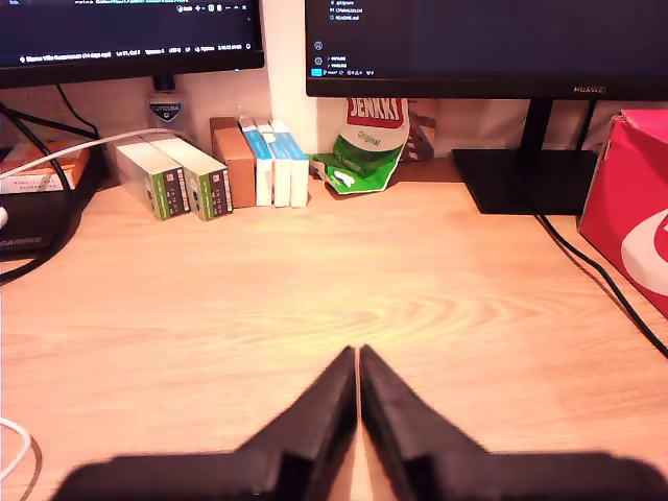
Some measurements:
Question: The point at (x=578, y=37) is how far from the camera? [inches] Reply in plain English.
Answer: The estimated depth of the point at (x=578, y=37) from the camera is 17 in.

Question: Depth to the point at (x=533, y=388), please. [inches] Reply in plain English.
Answer: The point at (x=533, y=388) is at a depth of 12 in.

Question: Quick one: the point at (x=212, y=224) nearer the lens than the point at (x=308, y=337)? Yes or no?
Answer: no

Question: distance camera the point at (x=223, y=148)
[inches] Reply in plain English.
Answer: From the lens, the point at (x=223, y=148) is about 19 in away.

Question: Of the point at (x=518, y=327) and the point at (x=474, y=387), which one is farther from the camera? Reply in plain English.
Answer: In terms of distance to the camera, between the point at (x=474, y=387) and the point at (x=518, y=327) the larger belongs to the point at (x=518, y=327).

Question: How far is the point at (x=308, y=337) away from the point at (x=474, y=387)? [inches] Reply in plain English.
Answer: The distance of the point at (x=308, y=337) from the point at (x=474, y=387) is about 5 in.

